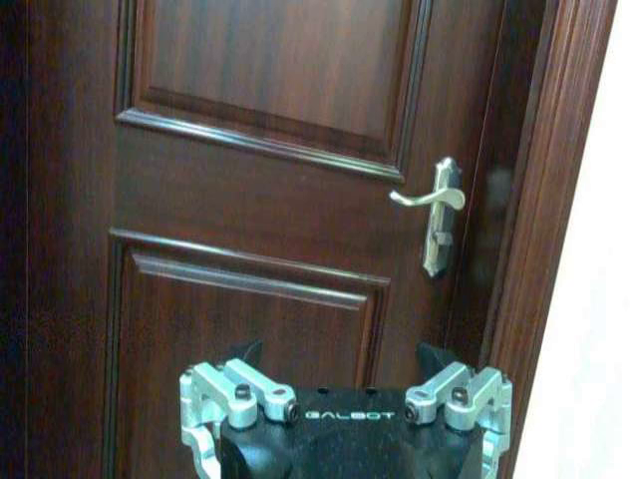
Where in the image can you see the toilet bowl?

No toilet bowl in view, so I can't say.

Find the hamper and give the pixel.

I can't tell, because I don't see any hamper.

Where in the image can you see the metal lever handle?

434,197

